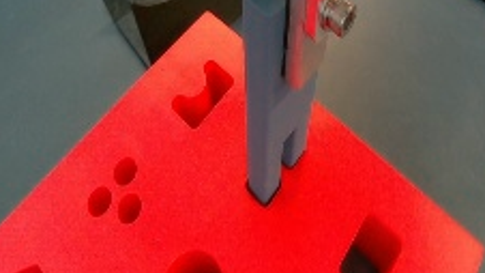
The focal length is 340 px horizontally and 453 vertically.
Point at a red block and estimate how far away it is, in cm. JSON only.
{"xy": [95, 269], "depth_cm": 18.9}
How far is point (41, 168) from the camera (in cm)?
27.0
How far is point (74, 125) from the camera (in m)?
0.287
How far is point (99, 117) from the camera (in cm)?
29.0
